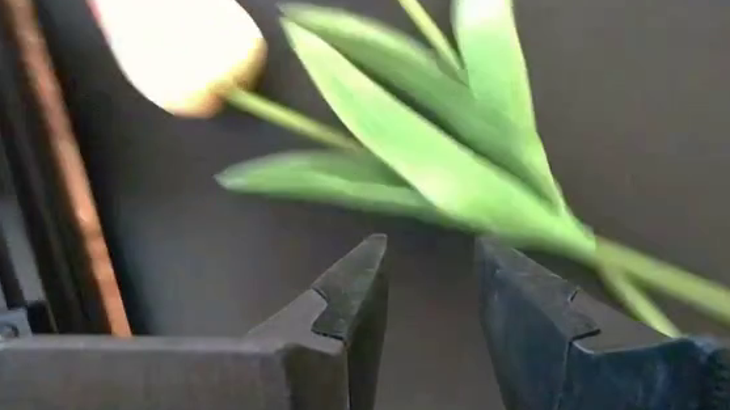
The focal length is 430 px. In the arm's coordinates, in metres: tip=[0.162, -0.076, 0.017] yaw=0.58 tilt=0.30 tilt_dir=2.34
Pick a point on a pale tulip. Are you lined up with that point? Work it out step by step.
Pale tulip: at (172, 22)
Going straight down, the gripper lands at: (433, 234)
Offset right in the picture ≈ -0.077 m
Offset up in the picture ≈ 0.066 m
Picture right, in the arm's axes = (cos(yaw), sin(yaw)) = (cos(0.58), sin(0.58)) = (0.836, 0.548)
Picture up, in the arm's axes = (-sin(yaw), cos(yaw)) = (-0.548, 0.836)
Move = offset right · picture right + offset up · picture up = -0.077 · (0.836, 0.548) + 0.066 · (-0.548, 0.836) = (-0.101, 0.013) m
Target = tip + move = (0.162, -0.076) + (-0.101, 0.013) = (0.061, -0.063) m
Distance to move = √((-0.101)² + 0.013²) = 0.102 m
Lined up (within 0.02 m)? 0.102 ≥ 0.02, so no
